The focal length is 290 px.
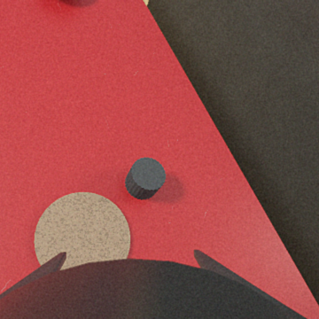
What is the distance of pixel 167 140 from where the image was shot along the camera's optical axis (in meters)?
0.382

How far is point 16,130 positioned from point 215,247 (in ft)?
0.863

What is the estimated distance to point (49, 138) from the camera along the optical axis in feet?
1.068

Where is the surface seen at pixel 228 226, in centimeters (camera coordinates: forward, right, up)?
(35.1, 8.0, -7.9)

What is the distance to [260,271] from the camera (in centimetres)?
33.8

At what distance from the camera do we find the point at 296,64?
2.016 feet

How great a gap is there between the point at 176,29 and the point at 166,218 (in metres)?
0.758

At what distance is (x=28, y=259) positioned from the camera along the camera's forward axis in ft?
0.854

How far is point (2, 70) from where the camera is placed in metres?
0.347

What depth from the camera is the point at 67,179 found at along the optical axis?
31.0 centimetres

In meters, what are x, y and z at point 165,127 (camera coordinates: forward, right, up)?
(0.391, 0.007, 0.044)

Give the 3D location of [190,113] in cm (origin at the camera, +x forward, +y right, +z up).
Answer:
(41.8, 4.4, 6.5)

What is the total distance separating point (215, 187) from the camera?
37.2 centimetres

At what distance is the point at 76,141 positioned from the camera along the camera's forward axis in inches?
13.23
